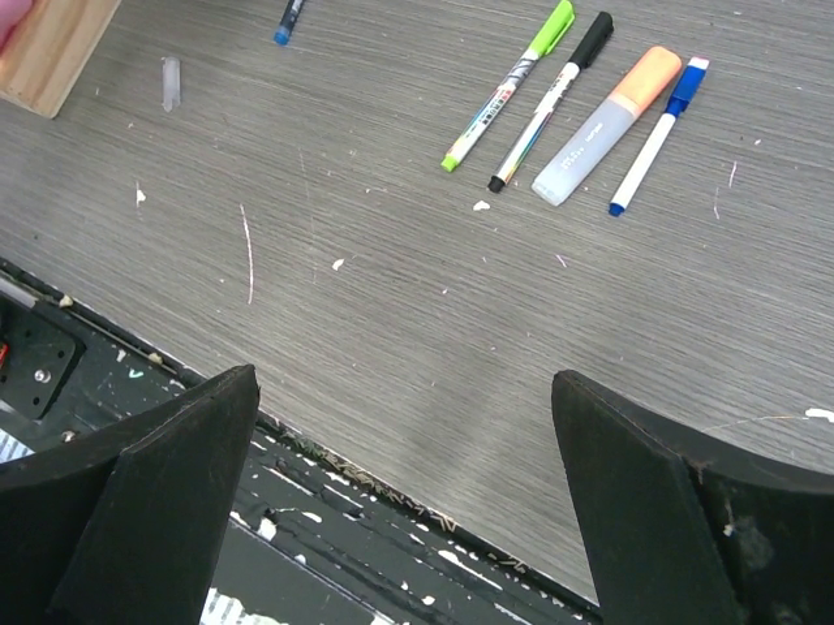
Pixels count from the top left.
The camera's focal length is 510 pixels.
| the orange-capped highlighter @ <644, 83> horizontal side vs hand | right |
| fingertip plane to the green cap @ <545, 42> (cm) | 28.3 |
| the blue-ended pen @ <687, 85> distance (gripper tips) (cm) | 28.6 |
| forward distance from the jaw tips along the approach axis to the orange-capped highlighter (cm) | 23.0 |
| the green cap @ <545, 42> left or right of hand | right |
